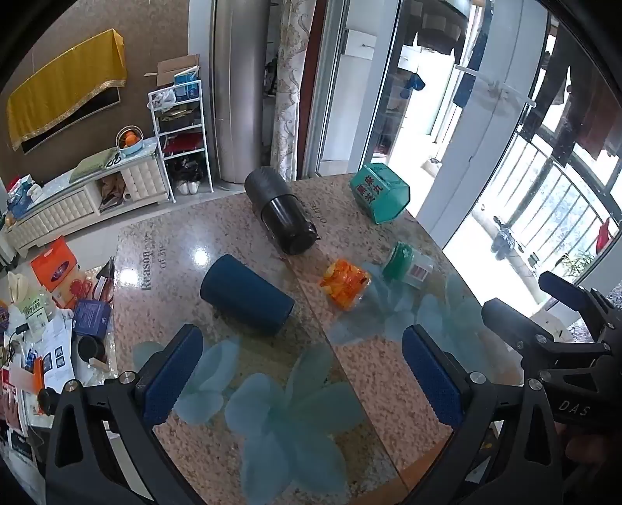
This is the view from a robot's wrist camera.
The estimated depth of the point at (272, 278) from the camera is 0.385 meters.
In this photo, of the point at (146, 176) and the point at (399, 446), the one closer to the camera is the point at (399, 446).
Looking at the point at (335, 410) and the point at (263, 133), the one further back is the point at (263, 133).
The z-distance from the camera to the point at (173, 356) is 0.081 meters.
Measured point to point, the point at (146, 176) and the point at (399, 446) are 1.803 meters apart.
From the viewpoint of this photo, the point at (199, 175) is 1.559 meters away.
